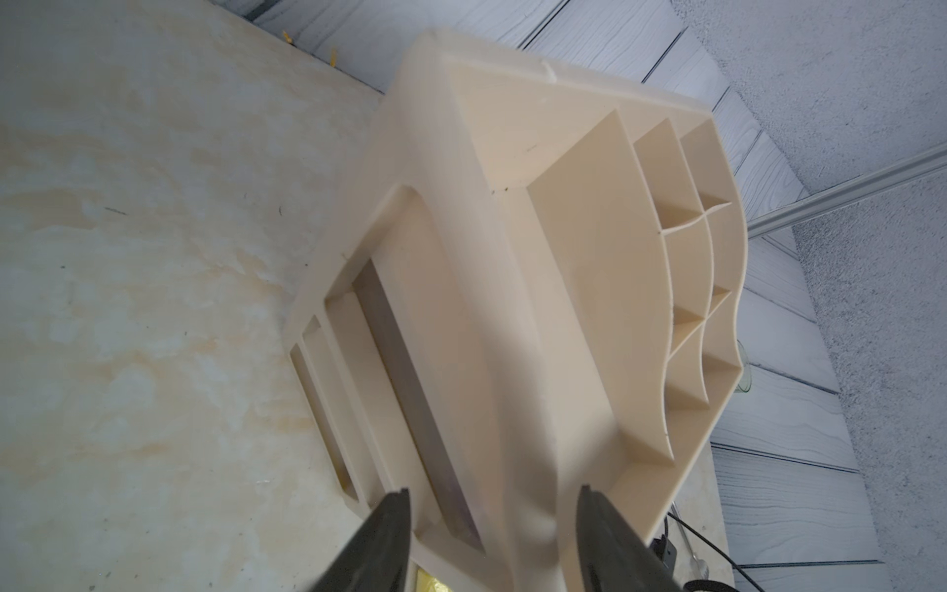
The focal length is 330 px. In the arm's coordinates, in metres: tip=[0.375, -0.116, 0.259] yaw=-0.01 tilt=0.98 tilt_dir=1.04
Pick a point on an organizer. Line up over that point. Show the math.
Organizer: at (511, 331)
Going straight down, the gripper lands at: (485, 501)
Offset right in the picture: about -0.014 m (as if seen from straight overhead; perspective puts the point's pixel right of the landing spot)
Offset up in the picture: about 0.038 m
Picture right, in the arm's axes = (cos(yaw), sin(yaw)) = (cos(-0.01), sin(-0.01)) = (1.000, -0.010)
Picture up, in the arm's axes = (-sin(yaw), cos(yaw)) = (0.010, 1.000)
Move = offset right * picture right + offset up * picture up = -0.014 * (1.000, -0.010) + 0.038 * (0.010, 1.000) = (-0.014, 0.038) m
New position = tip + move = (0.375, -0.116) + (-0.014, 0.038) = (0.361, -0.078) m
Distance to move = sqrt((-0.014)^2 + 0.038^2) = 0.040 m
Lined up already (within 0.02 m)? 0.040 >= 0.02, so no
